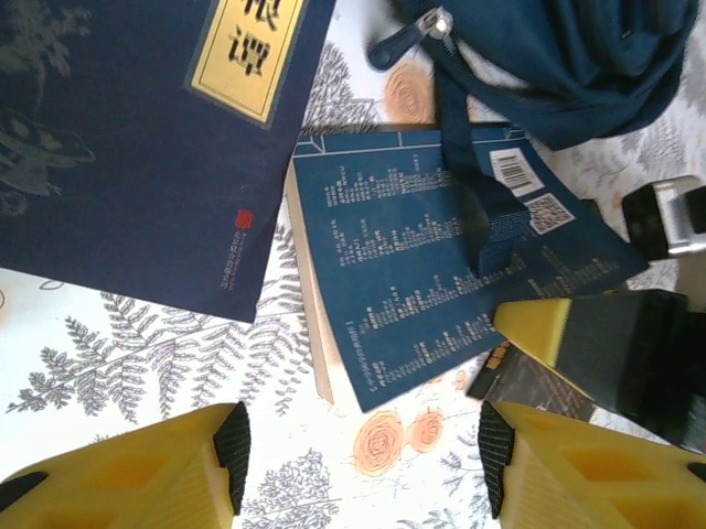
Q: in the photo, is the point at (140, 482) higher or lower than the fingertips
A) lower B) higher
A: A)
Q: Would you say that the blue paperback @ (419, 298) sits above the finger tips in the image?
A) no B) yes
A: B)
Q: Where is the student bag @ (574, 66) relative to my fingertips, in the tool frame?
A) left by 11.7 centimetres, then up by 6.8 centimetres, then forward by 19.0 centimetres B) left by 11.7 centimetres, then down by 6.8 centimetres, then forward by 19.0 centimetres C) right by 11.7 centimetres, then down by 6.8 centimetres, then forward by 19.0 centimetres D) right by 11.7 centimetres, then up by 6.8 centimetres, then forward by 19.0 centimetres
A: D)
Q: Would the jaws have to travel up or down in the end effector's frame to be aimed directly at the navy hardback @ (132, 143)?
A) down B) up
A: B)
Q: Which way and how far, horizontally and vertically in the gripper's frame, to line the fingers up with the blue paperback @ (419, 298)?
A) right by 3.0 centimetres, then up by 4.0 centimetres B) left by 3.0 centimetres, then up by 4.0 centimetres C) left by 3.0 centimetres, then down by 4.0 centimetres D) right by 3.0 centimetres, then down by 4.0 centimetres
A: D)
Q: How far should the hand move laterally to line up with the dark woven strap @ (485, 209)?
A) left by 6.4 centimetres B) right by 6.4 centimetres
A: B)
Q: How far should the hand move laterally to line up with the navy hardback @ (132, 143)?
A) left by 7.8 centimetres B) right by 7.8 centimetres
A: A)
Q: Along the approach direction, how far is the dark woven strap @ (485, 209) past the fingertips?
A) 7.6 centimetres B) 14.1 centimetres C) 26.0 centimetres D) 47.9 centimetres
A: B)
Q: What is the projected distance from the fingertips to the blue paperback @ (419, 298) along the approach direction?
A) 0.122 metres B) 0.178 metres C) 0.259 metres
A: A)
